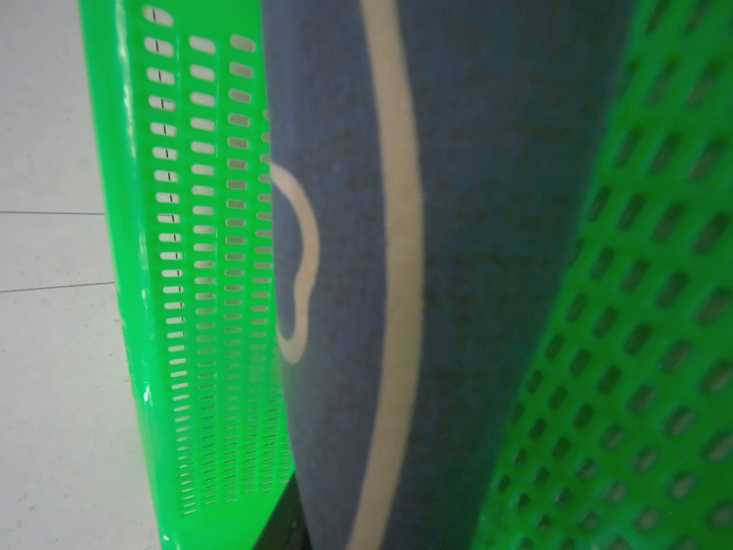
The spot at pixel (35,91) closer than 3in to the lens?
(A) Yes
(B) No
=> (B)
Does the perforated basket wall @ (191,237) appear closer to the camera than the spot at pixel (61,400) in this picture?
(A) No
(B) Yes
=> (B)
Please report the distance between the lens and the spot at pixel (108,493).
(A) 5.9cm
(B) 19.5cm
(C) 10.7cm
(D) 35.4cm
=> (B)
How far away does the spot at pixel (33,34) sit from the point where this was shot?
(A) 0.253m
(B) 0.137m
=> (B)
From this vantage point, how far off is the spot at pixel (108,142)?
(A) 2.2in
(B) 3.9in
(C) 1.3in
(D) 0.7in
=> (B)
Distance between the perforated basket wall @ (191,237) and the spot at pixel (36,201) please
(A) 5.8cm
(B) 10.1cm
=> (B)
